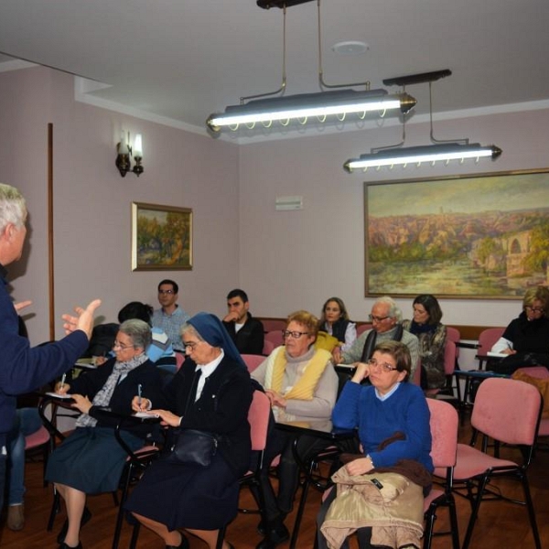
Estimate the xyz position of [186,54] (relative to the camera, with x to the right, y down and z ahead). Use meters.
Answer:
(-0.73, -1.81, 5.30)

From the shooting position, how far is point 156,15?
14.7 ft

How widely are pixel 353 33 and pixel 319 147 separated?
11.1ft

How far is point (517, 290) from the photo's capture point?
279 inches

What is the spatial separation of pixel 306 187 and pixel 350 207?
670 mm

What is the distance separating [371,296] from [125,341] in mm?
4506

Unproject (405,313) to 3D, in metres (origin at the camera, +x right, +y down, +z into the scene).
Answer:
(1.57, 0.46, 7.68)

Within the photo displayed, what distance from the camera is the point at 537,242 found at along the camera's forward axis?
6945mm

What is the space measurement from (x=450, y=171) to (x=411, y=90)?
1359 mm

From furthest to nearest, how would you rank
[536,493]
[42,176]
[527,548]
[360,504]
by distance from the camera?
[42,176]
[536,493]
[527,548]
[360,504]

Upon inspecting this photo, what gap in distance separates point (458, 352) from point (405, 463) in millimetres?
4509

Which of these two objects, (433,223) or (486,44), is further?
(433,223)

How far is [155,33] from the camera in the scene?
15.8ft

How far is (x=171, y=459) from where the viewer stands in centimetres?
334

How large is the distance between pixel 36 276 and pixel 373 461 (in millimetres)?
4189

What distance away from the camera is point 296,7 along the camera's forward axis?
4.36 m

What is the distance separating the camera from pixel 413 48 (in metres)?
5.21

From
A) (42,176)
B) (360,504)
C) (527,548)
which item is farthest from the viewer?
(42,176)

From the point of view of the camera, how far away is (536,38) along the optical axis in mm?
5035

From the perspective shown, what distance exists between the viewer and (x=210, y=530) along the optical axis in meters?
3.24

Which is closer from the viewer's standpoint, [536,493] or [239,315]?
[536,493]

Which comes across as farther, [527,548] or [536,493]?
[536,493]

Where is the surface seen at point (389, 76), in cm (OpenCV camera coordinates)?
(106, -183, 595)
